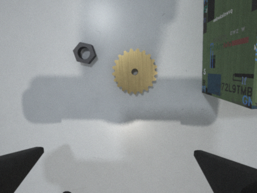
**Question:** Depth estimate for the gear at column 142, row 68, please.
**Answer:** ~5.4 inches

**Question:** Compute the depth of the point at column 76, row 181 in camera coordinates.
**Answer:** ~6.5 inches

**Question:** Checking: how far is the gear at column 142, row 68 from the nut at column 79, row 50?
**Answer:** ~2.2 inches

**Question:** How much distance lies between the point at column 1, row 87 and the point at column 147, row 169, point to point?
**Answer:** ~6.2 inches

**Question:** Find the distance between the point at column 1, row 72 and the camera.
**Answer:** ~5.8 inches

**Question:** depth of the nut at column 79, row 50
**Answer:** ~5.4 inches

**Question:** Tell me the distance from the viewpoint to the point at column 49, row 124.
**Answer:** ~6.1 inches

